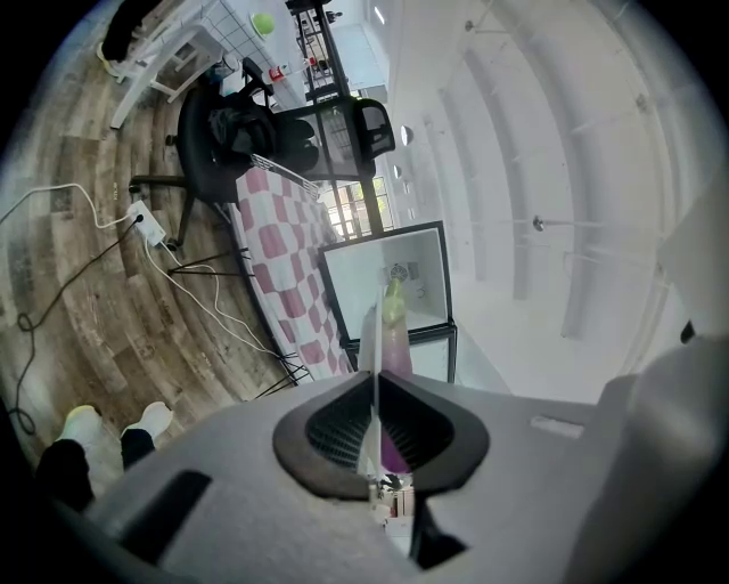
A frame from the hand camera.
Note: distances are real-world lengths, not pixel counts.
| Euclidean distance the spot at (x=411, y=137) to the spot at (x=424, y=277) | 537 cm |
| depth order the spot at (x=411, y=137) vs the spot at (x=424, y=277) - farther | The spot at (x=411, y=137) |
| closest between the spot at (x=439, y=399) and the spot at (x=449, y=327) | The spot at (x=439, y=399) |
| the spot at (x=448, y=341) z-depth | 66 cm |
